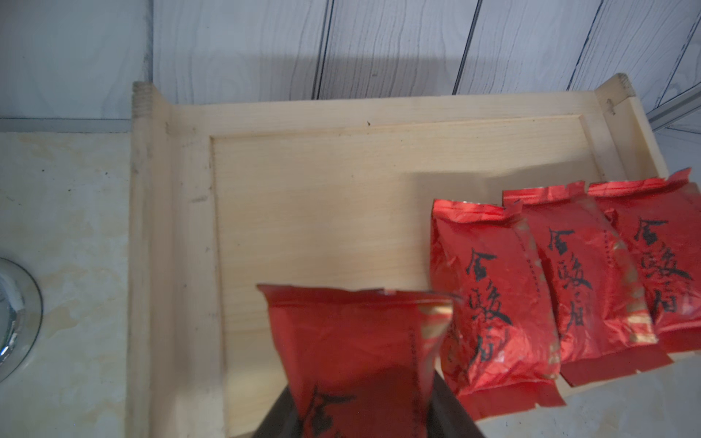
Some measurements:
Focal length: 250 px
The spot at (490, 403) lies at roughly twelve centimetres from the camera.
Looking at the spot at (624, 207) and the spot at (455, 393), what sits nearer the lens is the spot at (455, 393).
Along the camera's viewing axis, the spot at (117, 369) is twenty-eight centimetres out.
